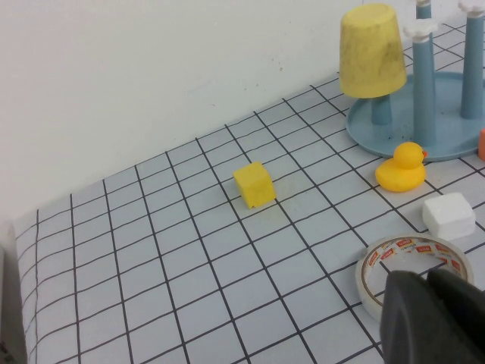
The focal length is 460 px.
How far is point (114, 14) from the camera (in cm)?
57.1
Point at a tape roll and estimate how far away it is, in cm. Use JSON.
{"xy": [417, 244], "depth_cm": 41.7}
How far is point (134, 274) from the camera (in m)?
0.50
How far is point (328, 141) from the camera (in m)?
0.59
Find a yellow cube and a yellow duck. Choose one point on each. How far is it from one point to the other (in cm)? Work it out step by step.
Yellow cube: pixel (253, 180), depth ≈ 51.3 cm
Yellow duck: pixel (402, 174), depth ≈ 47.8 cm
Gap across the image ≈ 15.3 cm
Depth gap = 51.3 − 47.8 = 3.5 cm
Distance = √(gap across the image² + depth gap²) = √(15.3² + 3.5²) = 15.7 cm
